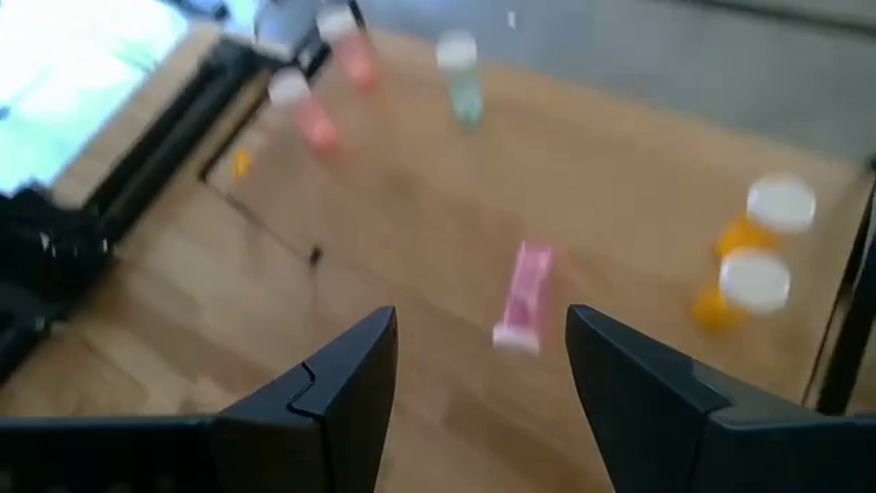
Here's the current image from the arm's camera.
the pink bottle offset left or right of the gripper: right: 3.4 cm
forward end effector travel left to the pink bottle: 14.9 cm
